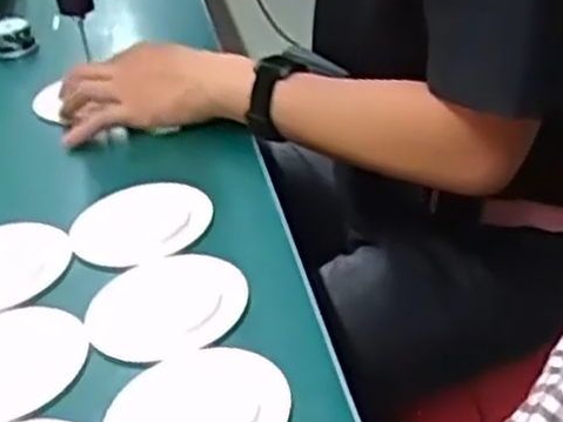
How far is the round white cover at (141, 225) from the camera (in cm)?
66.4
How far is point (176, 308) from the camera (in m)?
0.583
